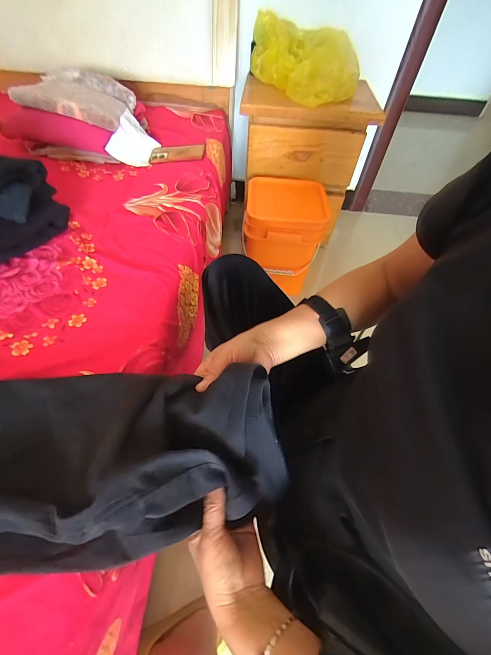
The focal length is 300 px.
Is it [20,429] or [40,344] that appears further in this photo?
[40,344]

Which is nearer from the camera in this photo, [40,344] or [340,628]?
[340,628]

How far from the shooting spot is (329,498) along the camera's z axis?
0.317m

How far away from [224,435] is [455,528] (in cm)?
19.8

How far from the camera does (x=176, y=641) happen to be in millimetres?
496

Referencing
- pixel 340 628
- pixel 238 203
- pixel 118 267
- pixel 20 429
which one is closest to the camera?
pixel 340 628

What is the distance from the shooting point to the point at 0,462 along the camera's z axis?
341 mm

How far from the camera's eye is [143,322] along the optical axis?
51.0cm

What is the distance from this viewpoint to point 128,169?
2.724 feet

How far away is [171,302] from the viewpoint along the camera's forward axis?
54.3cm

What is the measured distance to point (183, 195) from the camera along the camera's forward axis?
73.7 cm

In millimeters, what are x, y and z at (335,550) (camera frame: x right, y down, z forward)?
(88, 218, 292)

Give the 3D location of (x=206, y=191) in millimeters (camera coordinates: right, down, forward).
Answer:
(-103, -354, 768)

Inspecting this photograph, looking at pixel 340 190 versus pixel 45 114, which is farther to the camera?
pixel 340 190

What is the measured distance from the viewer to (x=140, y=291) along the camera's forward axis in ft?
1.807

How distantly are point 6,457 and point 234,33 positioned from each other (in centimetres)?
122.3

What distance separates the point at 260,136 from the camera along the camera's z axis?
89.5 centimetres

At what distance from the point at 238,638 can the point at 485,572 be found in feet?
0.723

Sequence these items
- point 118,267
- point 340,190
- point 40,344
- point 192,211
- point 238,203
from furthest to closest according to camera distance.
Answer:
point 238,203
point 340,190
point 192,211
point 118,267
point 40,344

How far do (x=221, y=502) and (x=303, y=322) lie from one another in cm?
23.8

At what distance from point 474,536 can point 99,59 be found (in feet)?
4.432

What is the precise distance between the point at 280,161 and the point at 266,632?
1.052m

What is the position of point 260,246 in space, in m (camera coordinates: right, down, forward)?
(0.043, -0.249, 0.913)
